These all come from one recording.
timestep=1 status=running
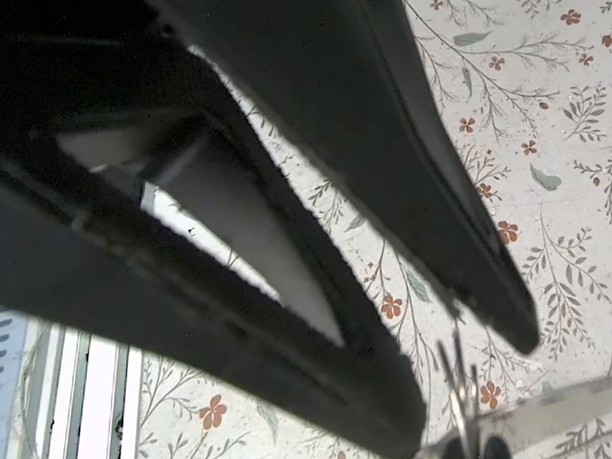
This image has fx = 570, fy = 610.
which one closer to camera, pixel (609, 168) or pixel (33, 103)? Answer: Pixel (33, 103)
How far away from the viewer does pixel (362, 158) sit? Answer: 6.6 cm
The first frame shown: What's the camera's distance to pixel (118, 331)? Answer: 7.6 cm
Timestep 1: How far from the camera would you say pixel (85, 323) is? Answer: 7.6 cm
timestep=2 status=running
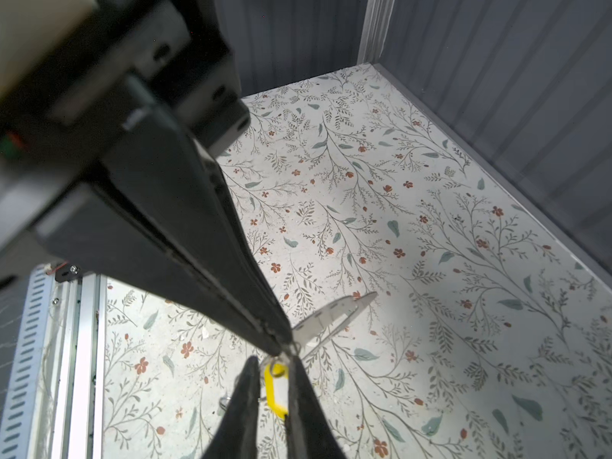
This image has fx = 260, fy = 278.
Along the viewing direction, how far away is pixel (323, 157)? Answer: 54.7 cm
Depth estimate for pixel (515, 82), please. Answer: 48.8 cm
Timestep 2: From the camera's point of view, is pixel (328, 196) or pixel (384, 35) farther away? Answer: Pixel (384, 35)
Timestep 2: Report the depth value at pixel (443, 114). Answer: 63.9 cm
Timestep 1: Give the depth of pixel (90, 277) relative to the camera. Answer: 7.3 cm
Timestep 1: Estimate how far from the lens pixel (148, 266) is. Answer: 7.3 cm
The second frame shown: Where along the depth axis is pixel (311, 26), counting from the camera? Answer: 64.9 cm
